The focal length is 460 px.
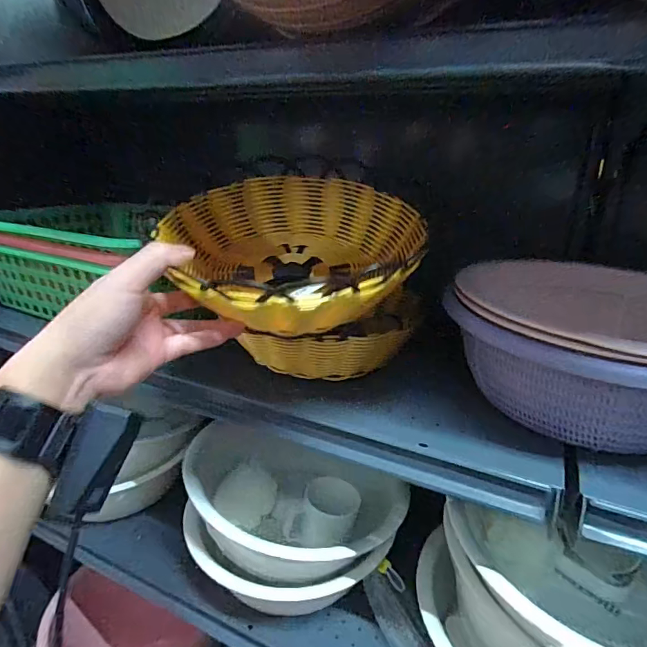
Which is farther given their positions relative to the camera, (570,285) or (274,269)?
(570,285)

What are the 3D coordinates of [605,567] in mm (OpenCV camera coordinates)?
(333, 287, 537)

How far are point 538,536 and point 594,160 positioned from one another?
1.477 feet

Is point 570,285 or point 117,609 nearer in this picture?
point 570,285

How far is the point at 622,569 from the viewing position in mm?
532

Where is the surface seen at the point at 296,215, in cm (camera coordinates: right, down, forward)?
(-3.2, -13.1, 55.4)

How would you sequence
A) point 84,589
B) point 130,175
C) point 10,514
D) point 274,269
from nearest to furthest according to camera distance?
1. point 10,514
2. point 274,269
3. point 130,175
4. point 84,589

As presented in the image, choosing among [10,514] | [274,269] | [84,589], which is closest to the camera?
[10,514]

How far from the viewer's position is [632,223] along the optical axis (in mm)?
504

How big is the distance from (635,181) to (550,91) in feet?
0.441

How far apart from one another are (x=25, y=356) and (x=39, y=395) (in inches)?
1.08

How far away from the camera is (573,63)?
48.3 cm

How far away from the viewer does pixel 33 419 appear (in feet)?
0.913

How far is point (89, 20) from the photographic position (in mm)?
503

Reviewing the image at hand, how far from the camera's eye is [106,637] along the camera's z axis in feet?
3.621

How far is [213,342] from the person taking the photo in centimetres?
39.0

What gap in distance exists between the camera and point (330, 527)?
25.15 inches

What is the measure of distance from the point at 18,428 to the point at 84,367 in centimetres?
5.1

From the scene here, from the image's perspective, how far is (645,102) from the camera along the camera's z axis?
461 mm

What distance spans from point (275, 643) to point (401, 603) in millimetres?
183

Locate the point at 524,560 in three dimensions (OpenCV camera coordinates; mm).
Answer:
(245, 289, 556)

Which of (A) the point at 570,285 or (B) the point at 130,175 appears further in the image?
(B) the point at 130,175

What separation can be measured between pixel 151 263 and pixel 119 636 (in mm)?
1200
